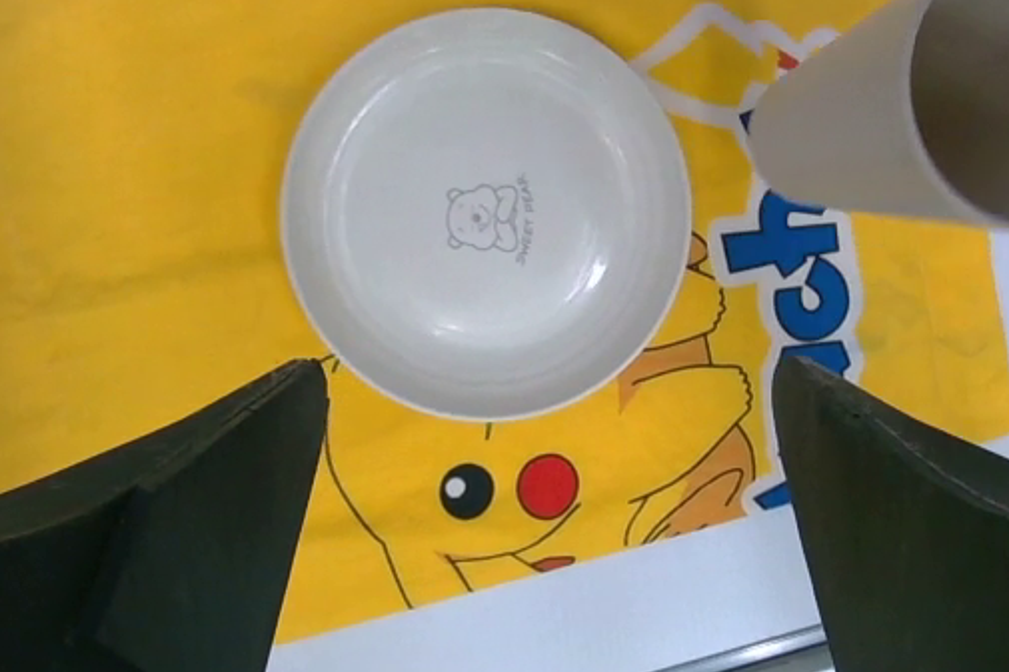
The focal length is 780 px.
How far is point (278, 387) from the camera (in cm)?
12.7
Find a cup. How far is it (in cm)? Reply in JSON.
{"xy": [934, 115], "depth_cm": 31.1}
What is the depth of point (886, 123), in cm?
24.1
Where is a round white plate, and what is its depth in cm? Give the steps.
Pixel: (488, 195)
Endpoints: (486, 9), (486, 419)
Size in pixels = 419 - 9 = 410 px
Physical size ≈ 19.9 cm
Depth = focal length · physical size / size in pixels = 780 · 19.9 / 410 = 37.9 cm
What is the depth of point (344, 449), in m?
0.402
